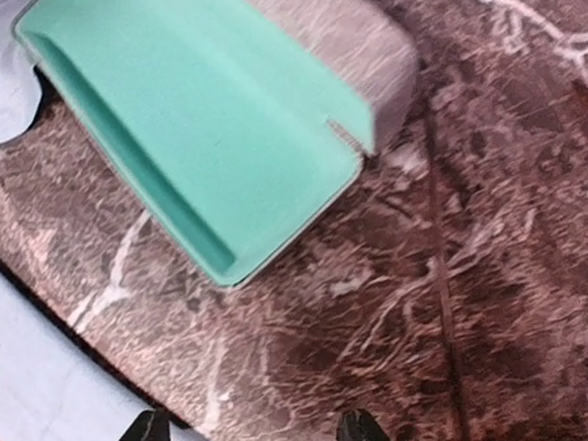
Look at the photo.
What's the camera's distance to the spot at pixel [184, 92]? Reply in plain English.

The spot at pixel [184, 92] sits 17.5cm from the camera.

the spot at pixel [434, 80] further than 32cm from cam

no

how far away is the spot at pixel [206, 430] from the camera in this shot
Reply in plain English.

The spot at pixel [206, 430] sits 16.0cm from the camera.

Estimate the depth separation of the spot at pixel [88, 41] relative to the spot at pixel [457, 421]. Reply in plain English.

Compared with the spot at pixel [457, 421], the spot at pixel [88, 41] is farther from the lens by 3.0cm.

